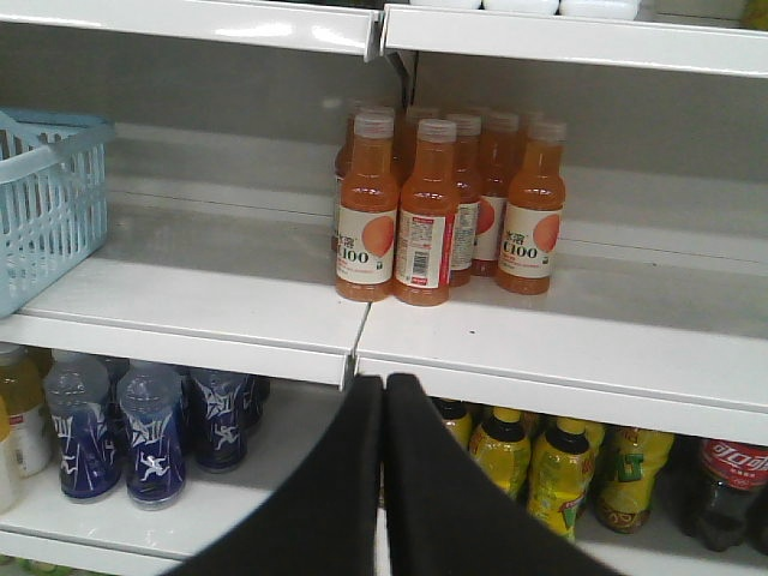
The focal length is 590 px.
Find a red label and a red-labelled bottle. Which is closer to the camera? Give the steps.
Red label: pixel (737, 462), depth ≈ 69.2 cm
Red-labelled bottle: pixel (430, 195), depth ≈ 61.2 cm
Depths: 61.2 < 69.2
Answer: red-labelled bottle
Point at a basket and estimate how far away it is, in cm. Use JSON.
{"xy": [52, 153], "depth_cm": 56.8}
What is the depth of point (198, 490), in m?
0.783
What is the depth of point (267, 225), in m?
0.858
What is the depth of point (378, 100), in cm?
80.8
